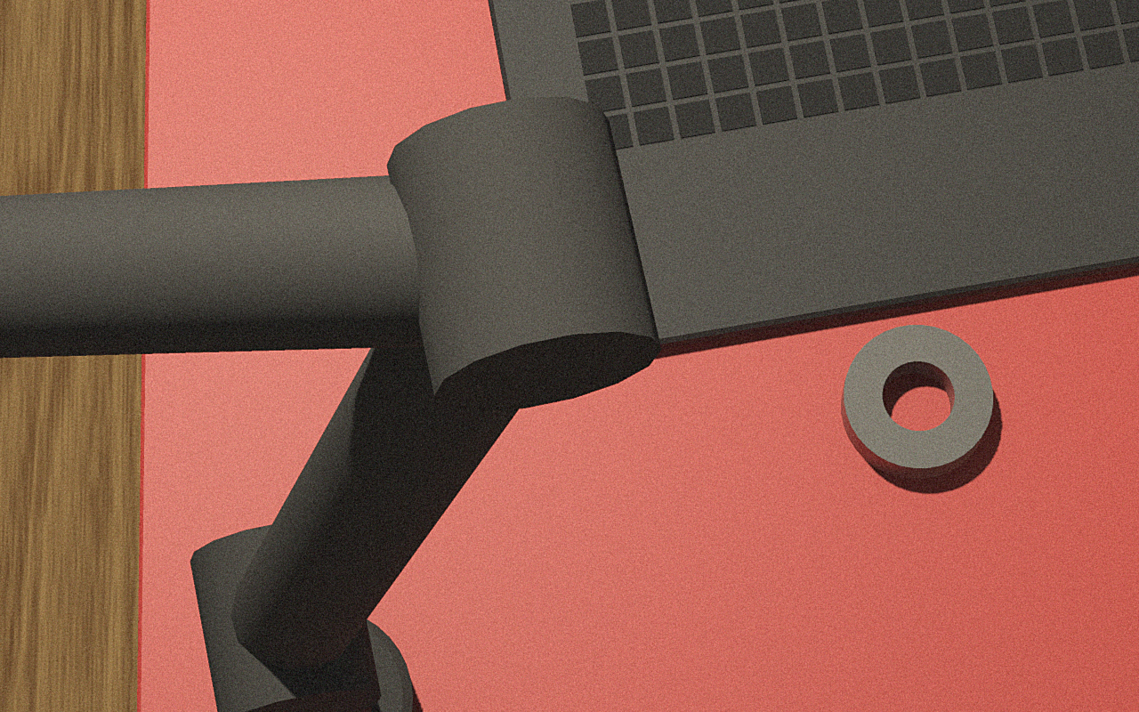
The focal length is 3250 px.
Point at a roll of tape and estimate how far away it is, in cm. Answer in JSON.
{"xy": [935, 363], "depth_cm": 143.8}
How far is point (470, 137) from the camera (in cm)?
85.7
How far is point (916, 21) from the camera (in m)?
1.492
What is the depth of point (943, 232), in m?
1.463
